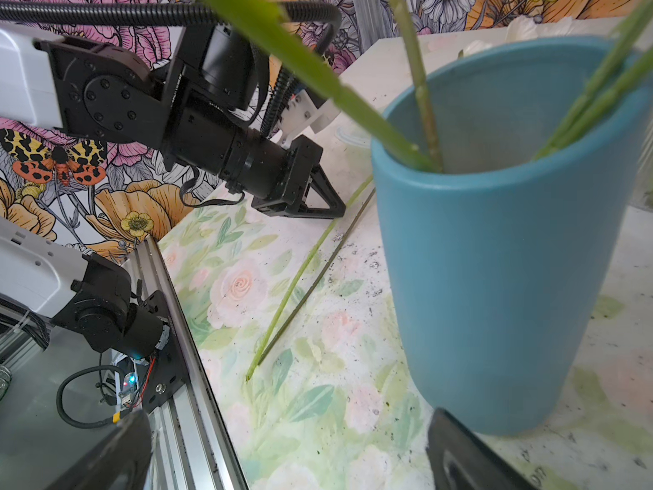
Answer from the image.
### Were the photo reflected across its horizontal midline, where would the blue vase end up, right or left?
(A) right
(B) left
A

### Starting at the middle of the photo, does the path to the blue vase head away from or towards the left border?
(A) away from
(B) towards
A

